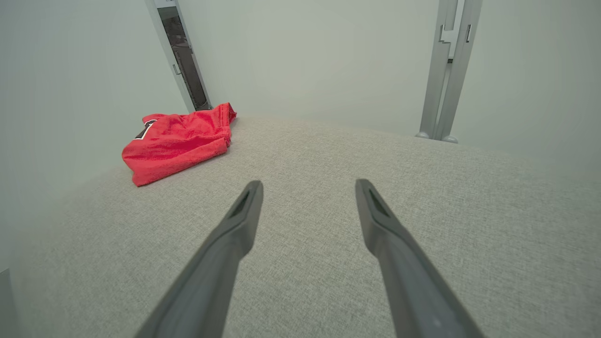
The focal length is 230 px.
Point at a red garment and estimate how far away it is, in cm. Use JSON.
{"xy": [180, 140], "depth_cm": 38.3}
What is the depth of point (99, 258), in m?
0.247
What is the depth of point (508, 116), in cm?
51.0
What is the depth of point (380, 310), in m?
0.159
